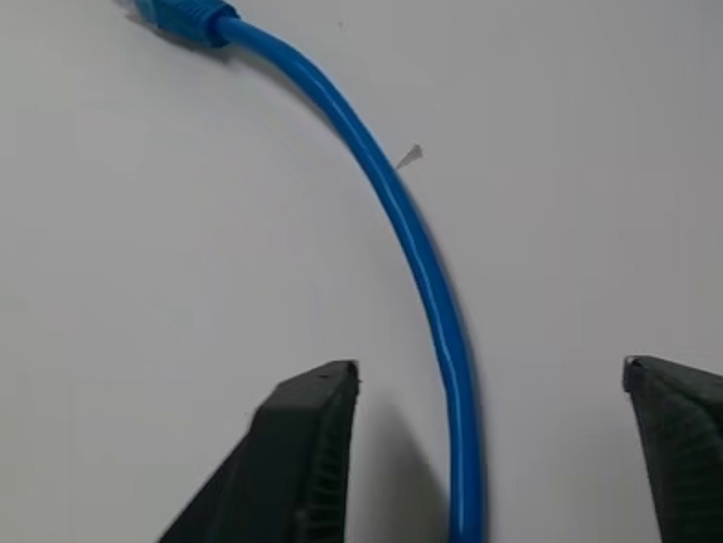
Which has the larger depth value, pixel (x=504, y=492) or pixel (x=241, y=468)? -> pixel (x=504, y=492)
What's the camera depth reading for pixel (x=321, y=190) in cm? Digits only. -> 14.5
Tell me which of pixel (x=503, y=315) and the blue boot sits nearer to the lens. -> pixel (x=503, y=315)
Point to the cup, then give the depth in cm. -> Not in view
